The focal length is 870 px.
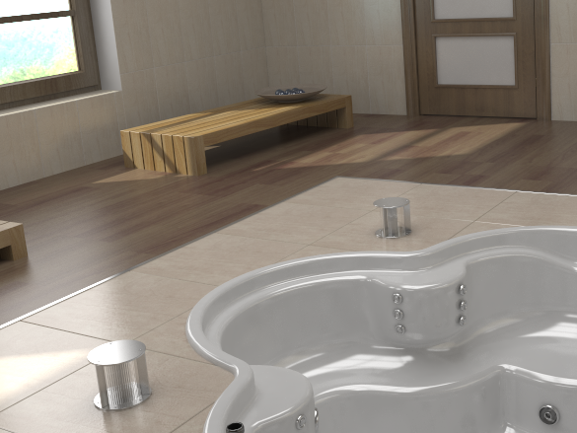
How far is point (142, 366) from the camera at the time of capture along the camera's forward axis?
240 cm

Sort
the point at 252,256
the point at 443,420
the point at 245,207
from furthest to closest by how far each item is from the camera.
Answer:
1. the point at 245,207
2. the point at 252,256
3. the point at 443,420

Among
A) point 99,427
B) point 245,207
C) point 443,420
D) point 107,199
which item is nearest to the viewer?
point 99,427

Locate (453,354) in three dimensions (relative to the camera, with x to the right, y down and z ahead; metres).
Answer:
(0.62, 0.52, 3.28)

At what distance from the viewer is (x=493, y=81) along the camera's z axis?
18.9 ft

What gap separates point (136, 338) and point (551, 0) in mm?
3734

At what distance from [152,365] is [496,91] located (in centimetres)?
382

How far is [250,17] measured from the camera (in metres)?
6.55

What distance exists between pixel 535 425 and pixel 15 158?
324 cm

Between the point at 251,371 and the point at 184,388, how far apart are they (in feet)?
0.60

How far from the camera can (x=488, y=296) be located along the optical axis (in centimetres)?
340

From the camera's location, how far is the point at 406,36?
5.98 m

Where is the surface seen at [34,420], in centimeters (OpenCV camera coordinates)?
(-65, 52, 236)

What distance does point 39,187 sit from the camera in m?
4.95

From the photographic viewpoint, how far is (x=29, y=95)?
5.25 meters

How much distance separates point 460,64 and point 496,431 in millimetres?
3237

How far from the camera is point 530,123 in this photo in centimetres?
551

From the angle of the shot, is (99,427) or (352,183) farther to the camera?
(352,183)

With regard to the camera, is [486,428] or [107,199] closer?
[486,428]

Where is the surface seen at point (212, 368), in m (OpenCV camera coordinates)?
(-0.21, 0.43, 2.54)

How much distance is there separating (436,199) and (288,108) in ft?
5.78

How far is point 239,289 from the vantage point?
315 centimetres

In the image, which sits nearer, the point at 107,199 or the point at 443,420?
the point at 443,420
